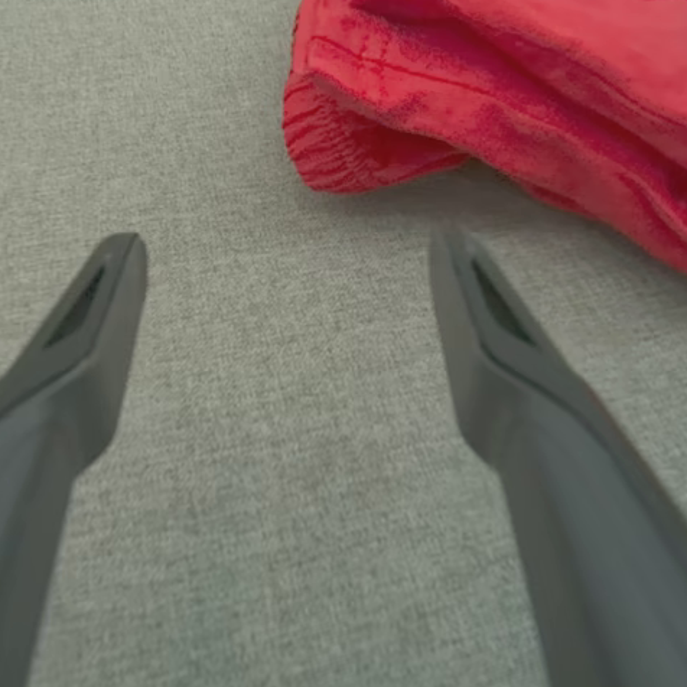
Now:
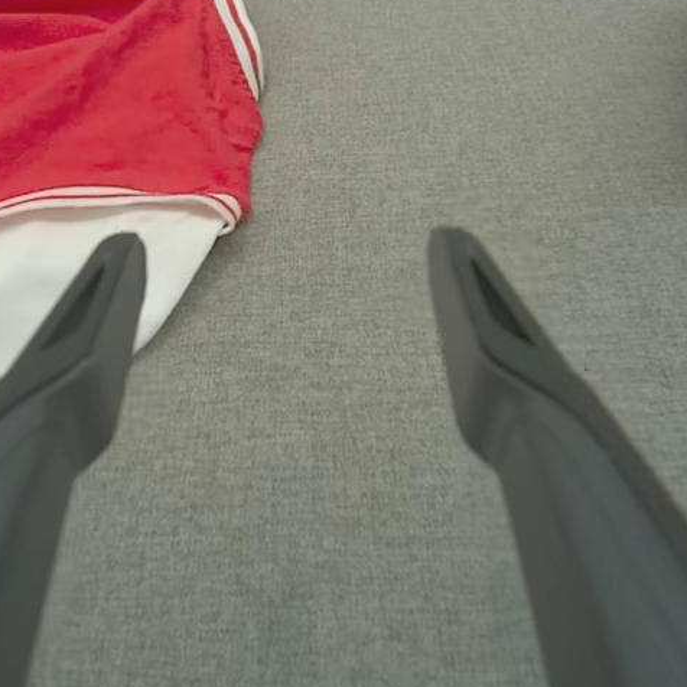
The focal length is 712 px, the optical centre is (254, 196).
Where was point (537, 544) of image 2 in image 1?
on the gripper
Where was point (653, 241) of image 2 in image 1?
[212, 309]
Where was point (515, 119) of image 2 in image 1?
[85, 148]
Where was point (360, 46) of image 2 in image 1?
out of view
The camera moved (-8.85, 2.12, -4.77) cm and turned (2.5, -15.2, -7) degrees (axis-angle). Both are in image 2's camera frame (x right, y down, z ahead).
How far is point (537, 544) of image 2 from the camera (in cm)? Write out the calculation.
In image 1: it moves with the camera, so can't triangulate
Estimated depth ≈ 6.9 cm
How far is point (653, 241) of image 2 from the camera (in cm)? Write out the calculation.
In image 1: (212, 309)
Lens distortion: small
With the camera's turn undone = (212, 309) rotated by (-2.5, 15.2, 7) degrees = (387, 349)
Disparity in x = 387 − 653 = -266 px
Pixels from centre = 387 − 254 = 133 px
Depth = (focal length × move right − pixels from centre × move ahead) / disparity = (712 × (-8.85) − 133 × (-4.77)) / (-266) = (-6301.2 − (-634.41)) / (-266) = -5666.79 / (-266) = 21.3 cm
